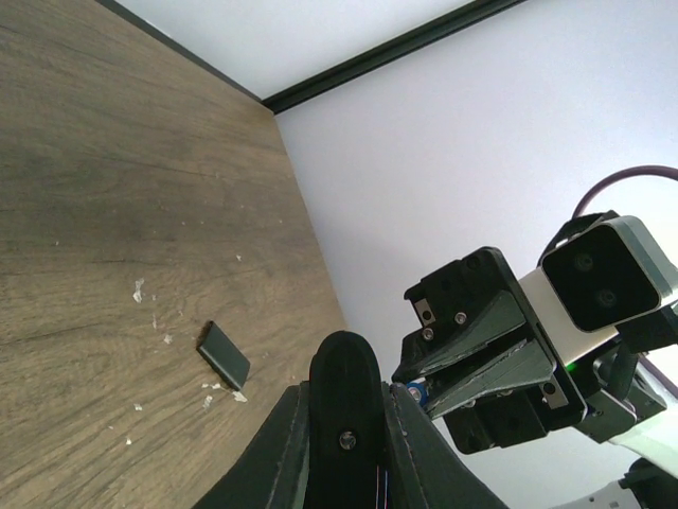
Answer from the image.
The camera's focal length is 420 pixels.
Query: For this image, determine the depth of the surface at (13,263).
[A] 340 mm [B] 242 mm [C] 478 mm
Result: B
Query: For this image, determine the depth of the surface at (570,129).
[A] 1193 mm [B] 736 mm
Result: B
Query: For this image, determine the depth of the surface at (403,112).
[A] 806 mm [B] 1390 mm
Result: A
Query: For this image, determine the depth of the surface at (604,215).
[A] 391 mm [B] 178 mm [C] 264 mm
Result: C
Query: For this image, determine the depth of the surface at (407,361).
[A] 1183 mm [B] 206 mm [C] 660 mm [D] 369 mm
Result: B
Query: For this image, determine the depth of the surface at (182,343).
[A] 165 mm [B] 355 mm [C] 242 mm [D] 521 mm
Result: B
